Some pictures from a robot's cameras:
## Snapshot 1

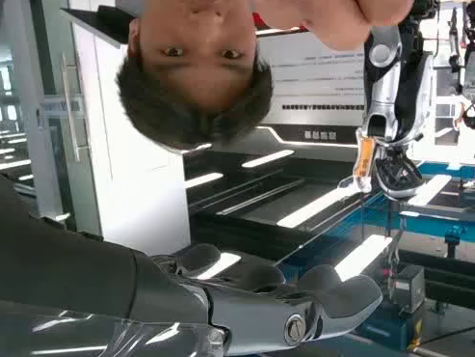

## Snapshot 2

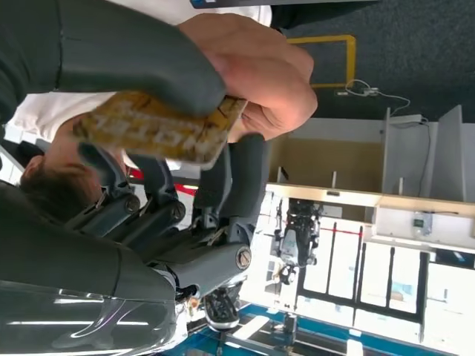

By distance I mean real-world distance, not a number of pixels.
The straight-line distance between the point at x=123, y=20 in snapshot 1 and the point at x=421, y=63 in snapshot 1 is 4.0 ft.
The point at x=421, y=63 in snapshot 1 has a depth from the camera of 5.7 ft.
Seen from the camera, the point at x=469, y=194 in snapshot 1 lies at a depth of 13.0 ft.
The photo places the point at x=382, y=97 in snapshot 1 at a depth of 5.3 ft.
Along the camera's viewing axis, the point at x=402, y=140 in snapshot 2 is 9.2 ft out.
